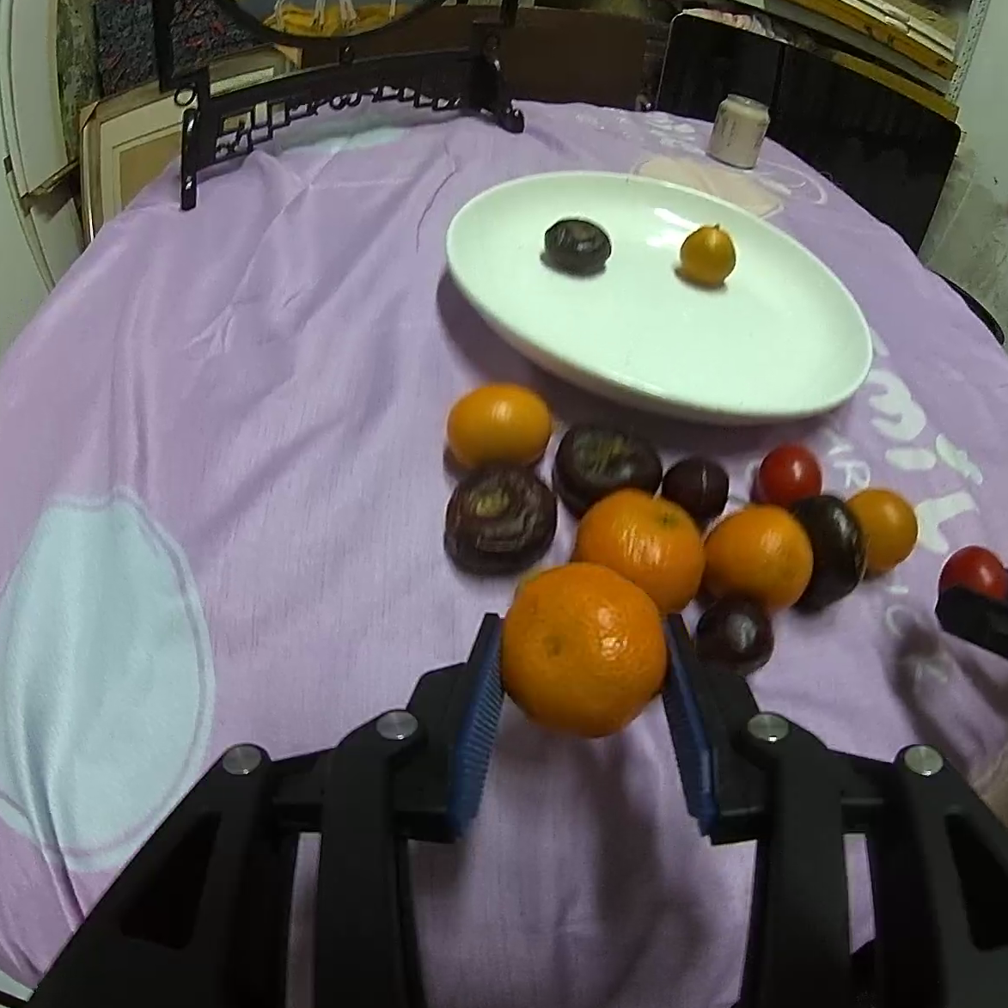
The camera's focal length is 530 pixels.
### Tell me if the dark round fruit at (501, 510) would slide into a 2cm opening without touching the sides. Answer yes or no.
no

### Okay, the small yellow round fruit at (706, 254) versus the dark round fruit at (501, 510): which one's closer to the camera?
dark round fruit

